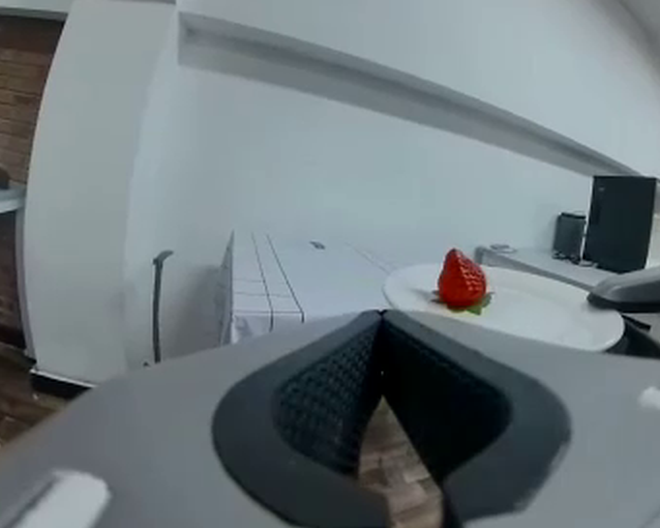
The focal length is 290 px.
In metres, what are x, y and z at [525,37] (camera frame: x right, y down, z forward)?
(0.868, -0.982, 0.850)

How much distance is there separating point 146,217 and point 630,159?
275.2 cm

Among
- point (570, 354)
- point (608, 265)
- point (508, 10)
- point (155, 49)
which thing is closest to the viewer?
point (570, 354)

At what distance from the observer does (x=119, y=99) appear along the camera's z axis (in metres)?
0.625

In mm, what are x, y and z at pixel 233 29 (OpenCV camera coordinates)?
(-341, -696, 717)

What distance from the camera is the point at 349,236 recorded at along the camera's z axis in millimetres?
1113

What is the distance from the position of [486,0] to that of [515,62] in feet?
1.010

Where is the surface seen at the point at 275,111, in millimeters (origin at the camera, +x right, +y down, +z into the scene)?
(-200, -500, 898)

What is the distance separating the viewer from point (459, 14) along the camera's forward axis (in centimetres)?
76.1

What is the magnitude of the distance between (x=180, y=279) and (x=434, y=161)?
1060mm

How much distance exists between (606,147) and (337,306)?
1.913m

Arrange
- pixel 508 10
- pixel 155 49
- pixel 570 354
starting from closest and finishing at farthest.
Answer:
pixel 570 354
pixel 155 49
pixel 508 10

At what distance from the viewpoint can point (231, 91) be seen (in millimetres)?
843

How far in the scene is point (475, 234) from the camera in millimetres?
1267

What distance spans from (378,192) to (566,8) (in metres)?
1.512

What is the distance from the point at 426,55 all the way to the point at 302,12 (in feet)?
1.504

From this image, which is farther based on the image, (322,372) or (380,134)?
(380,134)

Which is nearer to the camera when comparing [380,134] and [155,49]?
[155,49]

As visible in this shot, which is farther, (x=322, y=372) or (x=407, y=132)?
(x=407, y=132)

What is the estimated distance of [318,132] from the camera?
95.7 cm

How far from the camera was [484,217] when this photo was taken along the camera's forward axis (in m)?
1.253

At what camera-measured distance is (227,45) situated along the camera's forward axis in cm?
78.1

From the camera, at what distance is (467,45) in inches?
32.03
